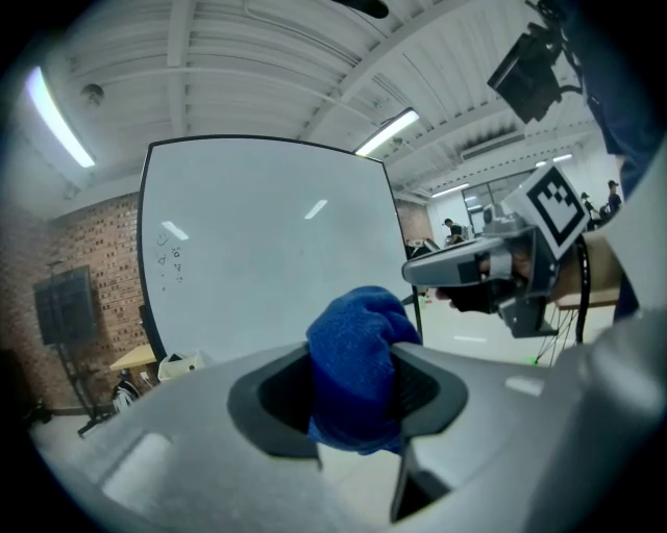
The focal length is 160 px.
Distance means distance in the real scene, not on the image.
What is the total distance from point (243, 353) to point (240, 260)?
1.086ft

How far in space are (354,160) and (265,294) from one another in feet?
2.901

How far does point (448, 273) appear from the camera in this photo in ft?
0.441

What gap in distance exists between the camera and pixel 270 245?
0.562m

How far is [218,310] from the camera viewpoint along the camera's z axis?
444 millimetres

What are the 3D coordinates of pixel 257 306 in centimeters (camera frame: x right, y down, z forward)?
(-29.2, 15.0, 51.5)

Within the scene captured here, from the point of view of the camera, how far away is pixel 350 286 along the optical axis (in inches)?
28.78

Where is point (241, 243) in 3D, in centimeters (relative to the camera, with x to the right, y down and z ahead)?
(-35.3, -7.8, 50.8)

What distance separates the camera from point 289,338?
554 millimetres

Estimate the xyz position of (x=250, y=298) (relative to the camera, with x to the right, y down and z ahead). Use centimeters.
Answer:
(-31.5, 11.9, 50.7)

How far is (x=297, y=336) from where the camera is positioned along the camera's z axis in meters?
0.570

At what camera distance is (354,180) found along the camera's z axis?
32.68 inches

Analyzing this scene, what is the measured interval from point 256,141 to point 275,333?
0.844 m

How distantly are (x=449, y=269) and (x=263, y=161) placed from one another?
0.770 m

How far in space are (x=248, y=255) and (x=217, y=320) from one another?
0.251 metres

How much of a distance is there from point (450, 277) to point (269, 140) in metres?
0.883

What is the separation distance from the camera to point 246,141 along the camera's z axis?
21.36 inches

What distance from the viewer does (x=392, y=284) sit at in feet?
2.910
